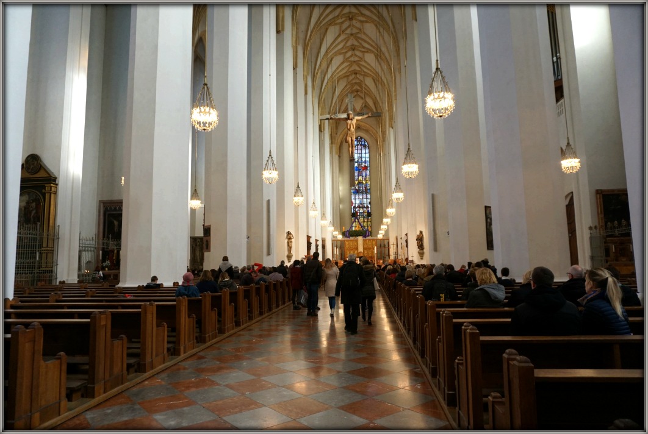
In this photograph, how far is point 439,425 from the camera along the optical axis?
2.77 meters

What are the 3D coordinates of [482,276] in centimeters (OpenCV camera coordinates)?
(149, 56, 389)

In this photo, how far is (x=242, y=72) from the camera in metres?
12.3

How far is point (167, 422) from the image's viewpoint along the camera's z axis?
2.80 m

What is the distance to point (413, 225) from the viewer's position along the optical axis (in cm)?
1908

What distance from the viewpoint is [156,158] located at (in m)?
7.64

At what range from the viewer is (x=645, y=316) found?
2004mm

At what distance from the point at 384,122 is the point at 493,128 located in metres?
28.4

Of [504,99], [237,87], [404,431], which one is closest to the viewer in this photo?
[404,431]

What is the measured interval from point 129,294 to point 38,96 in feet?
33.9

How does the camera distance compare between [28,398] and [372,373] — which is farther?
[372,373]

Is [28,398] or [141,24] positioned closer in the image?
[28,398]

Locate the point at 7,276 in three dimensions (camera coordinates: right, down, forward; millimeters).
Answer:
(-2487, 467, 3254)

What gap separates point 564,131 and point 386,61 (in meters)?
16.1

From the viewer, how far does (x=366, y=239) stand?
108 feet

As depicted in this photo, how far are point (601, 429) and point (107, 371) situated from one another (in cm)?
340

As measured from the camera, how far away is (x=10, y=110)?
130 inches

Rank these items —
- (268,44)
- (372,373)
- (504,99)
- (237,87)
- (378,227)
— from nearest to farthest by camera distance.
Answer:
1. (372,373)
2. (504,99)
3. (237,87)
4. (268,44)
5. (378,227)

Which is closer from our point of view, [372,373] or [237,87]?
[372,373]

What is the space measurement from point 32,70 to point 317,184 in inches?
752

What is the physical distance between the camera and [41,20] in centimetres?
1342

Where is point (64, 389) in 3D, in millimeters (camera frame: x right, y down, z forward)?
(-1831, 1215, 2924)

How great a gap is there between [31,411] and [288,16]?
66.5ft
